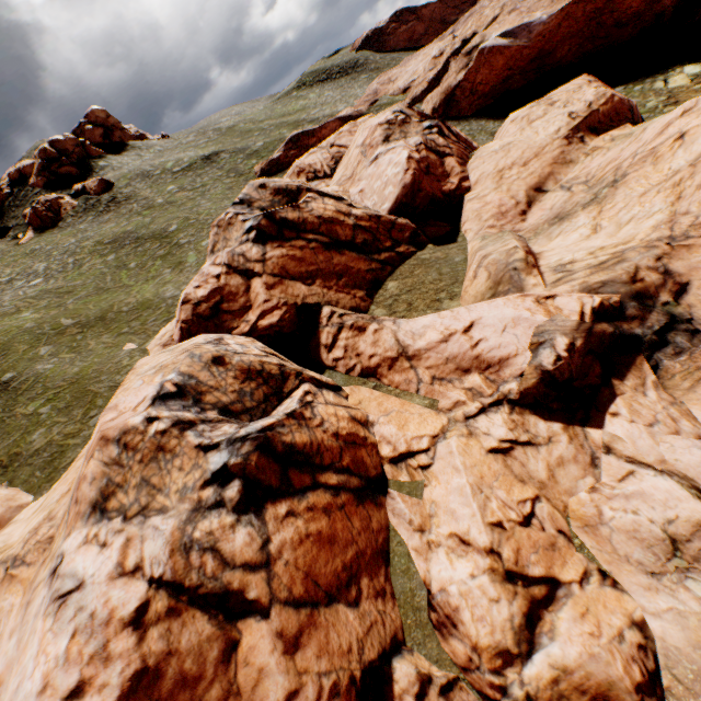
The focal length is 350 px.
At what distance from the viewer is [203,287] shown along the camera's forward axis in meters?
20.3

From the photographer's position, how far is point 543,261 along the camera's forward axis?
1831cm

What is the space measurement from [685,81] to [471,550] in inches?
1682

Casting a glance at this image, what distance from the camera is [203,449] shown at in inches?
418

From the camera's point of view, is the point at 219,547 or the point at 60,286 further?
the point at 60,286

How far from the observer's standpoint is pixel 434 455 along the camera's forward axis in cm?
1385

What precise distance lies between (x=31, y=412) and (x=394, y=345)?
2263 cm

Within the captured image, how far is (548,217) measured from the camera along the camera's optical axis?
2116cm

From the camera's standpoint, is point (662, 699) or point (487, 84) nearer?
point (662, 699)

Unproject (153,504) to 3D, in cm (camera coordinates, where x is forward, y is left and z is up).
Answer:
(989, 555, -434)

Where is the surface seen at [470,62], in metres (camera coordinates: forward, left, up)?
(36.72, -12.56, 30.12)

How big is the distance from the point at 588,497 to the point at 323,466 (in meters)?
8.74

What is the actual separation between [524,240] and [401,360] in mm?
9849

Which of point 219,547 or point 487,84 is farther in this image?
point 487,84

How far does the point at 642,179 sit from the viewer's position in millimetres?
17484

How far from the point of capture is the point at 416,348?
16984 mm

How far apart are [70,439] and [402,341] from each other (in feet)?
63.0

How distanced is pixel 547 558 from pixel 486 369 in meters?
7.03

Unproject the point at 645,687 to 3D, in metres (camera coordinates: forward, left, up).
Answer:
(8.24, -6.94, -7.92)

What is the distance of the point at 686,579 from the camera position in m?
9.26

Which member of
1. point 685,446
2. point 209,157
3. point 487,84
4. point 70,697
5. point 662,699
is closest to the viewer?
point 70,697

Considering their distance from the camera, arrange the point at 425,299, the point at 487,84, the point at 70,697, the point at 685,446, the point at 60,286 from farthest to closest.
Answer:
the point at 487,84, the point at 60,286, the point at 425,299, the point at 685,446, the point at 70,697

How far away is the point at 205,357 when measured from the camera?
45.1ft
